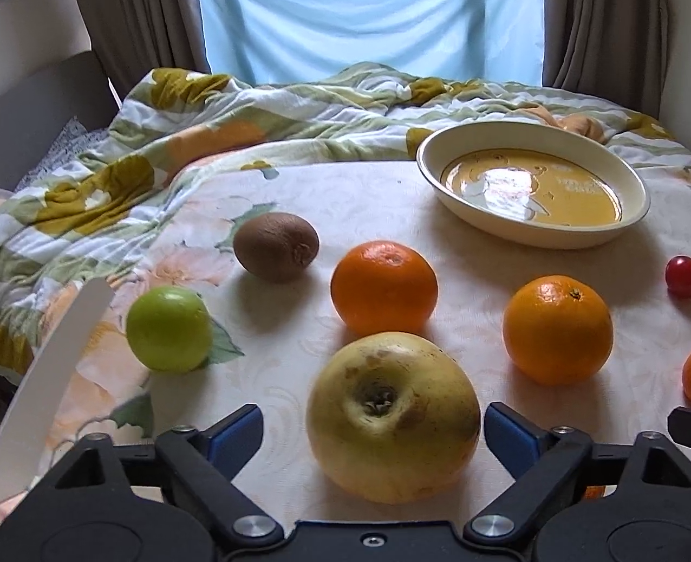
Looking at this photo, what's the depth of pixel [554, 64] in cm? Just the number. 116.7
Tell me how far it is between pixel [617, 38] and pixel [496, 233]. Measure in cm. Just the number. 137.4
Where along the depth axis is pixel [582, 368], counting from the camera in cm? Just the number. 16.6
Please report the distance between the lens and pixel [63, 419]. Measure in cm. Just the number. 20.6
